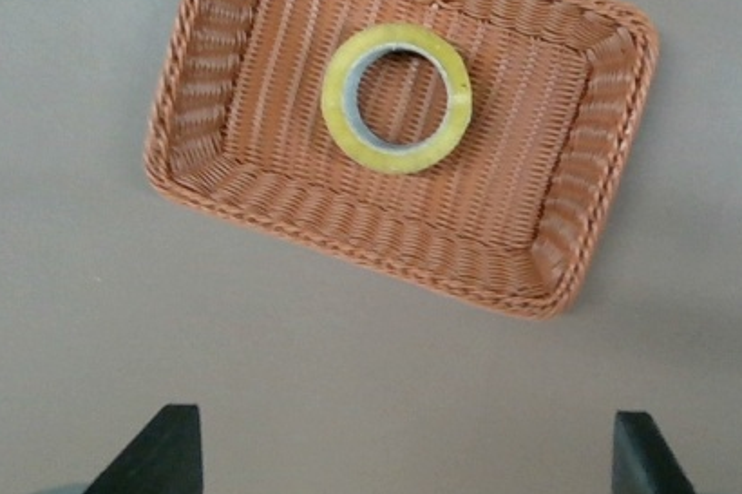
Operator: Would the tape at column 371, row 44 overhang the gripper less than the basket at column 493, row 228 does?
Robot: yes
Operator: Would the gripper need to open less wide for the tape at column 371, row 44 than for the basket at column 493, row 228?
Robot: yes
